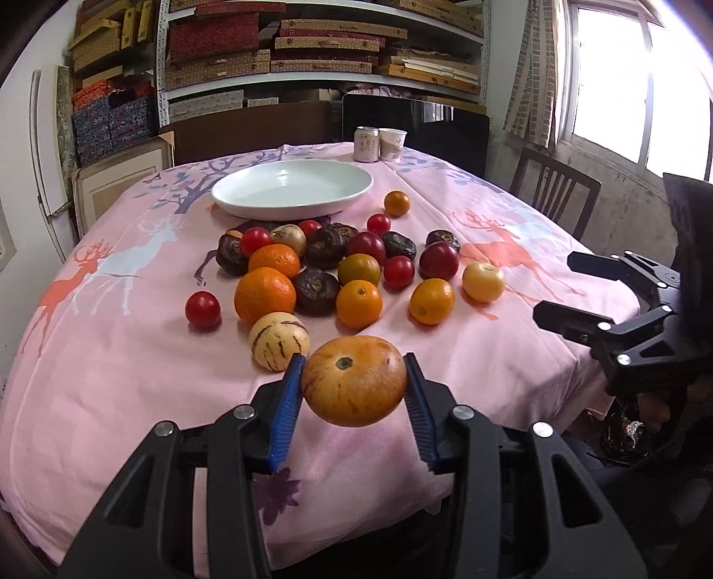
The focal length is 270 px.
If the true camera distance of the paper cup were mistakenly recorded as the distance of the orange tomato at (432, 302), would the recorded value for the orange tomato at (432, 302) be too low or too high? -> too high
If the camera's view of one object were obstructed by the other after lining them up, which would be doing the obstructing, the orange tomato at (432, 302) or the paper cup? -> the orange tomato
